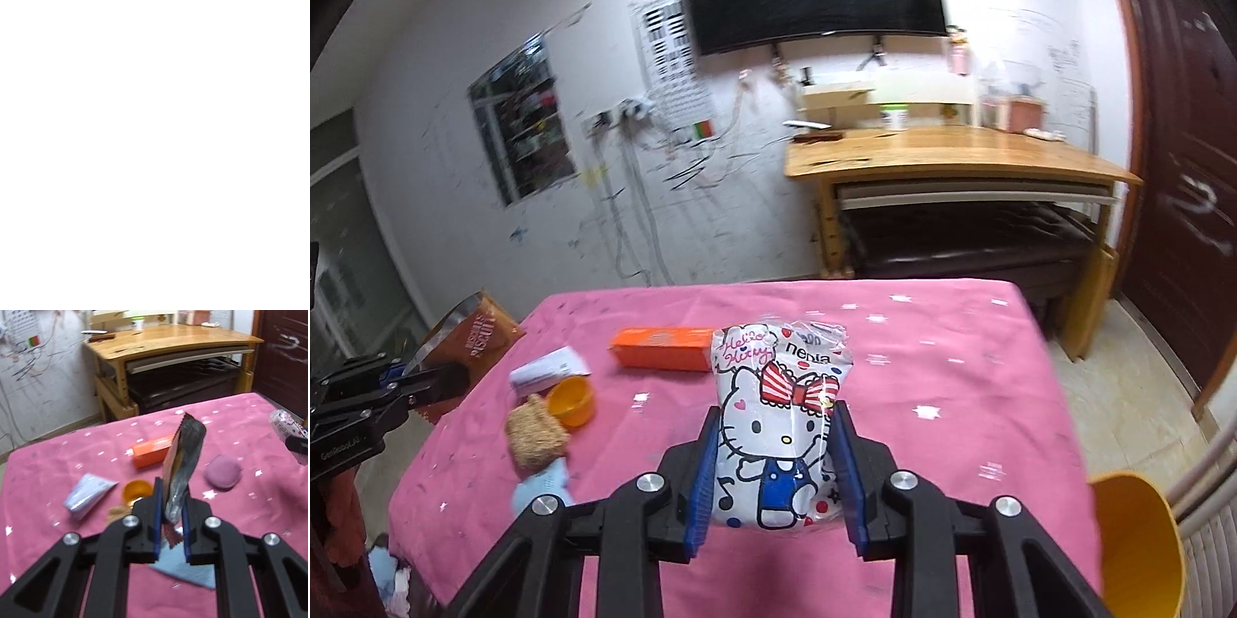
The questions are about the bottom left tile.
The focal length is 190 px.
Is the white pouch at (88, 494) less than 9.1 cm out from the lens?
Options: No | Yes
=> No
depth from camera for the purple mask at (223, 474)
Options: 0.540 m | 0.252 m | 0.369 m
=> 0.252 m
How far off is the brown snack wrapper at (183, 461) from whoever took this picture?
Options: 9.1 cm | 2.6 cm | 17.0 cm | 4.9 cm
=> 9.1 cm
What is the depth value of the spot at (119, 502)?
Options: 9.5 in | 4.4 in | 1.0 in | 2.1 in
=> 9.5 in
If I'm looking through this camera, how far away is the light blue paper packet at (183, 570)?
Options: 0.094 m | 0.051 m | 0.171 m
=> 0.171 m
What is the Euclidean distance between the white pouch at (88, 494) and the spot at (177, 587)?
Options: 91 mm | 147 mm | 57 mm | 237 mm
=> 147 mm
